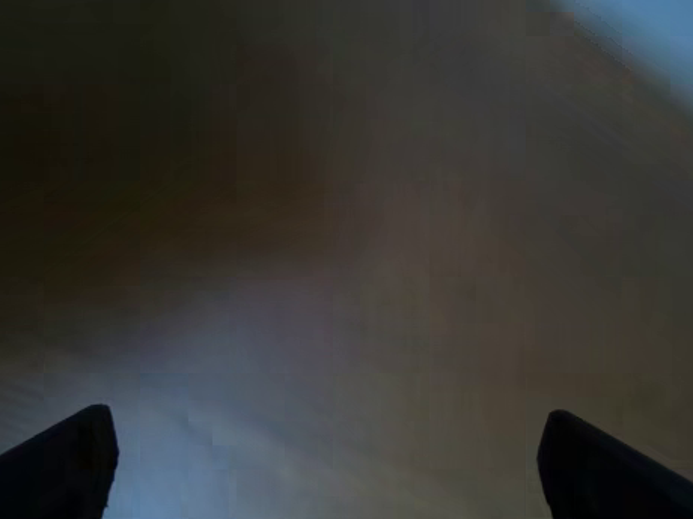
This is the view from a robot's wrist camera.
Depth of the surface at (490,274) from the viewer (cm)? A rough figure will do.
33 cm.
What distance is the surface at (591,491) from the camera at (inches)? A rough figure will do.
3 in.
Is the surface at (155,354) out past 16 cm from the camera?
Yes.
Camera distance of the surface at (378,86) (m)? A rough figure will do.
0.32 m.
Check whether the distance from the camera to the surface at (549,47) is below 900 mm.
Yes.
